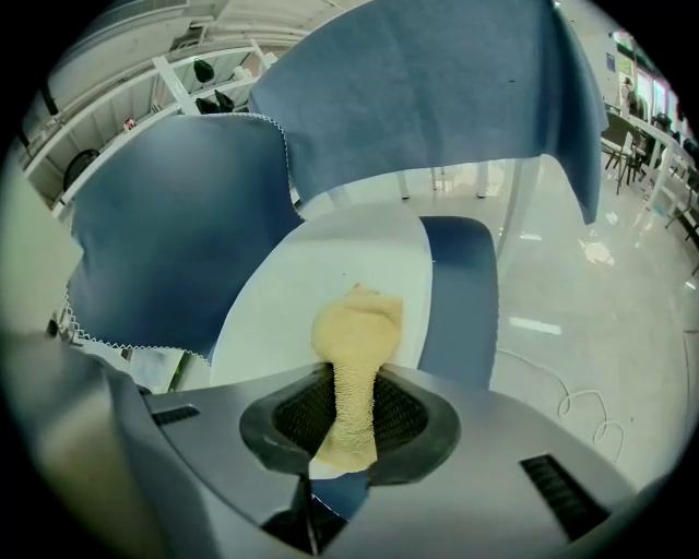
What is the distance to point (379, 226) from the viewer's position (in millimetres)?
228

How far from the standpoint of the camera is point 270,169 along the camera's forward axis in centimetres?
27.6

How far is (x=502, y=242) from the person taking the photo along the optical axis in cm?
34.8

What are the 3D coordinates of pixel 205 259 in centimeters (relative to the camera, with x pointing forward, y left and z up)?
(23.3, 25.8, 3.9)

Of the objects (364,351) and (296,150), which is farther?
(296,150)

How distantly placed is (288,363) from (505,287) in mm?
732

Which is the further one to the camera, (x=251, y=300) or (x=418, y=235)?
(x=251, y=300)

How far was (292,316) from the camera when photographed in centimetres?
19.5

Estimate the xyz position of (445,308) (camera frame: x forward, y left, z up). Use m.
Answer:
(0.144, -0.089, -0.026)

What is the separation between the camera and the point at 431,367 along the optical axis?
119 millimetres

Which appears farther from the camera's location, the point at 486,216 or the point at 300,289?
the point at 486,216

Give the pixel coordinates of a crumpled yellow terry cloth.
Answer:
[357,329]

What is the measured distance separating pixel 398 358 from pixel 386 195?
127.0cm

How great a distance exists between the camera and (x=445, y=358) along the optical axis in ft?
0.396

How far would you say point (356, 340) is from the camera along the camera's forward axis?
0.102 m

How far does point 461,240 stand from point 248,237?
36.1 cm

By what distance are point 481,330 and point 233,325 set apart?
1.083 ft

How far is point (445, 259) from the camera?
176 millimetres
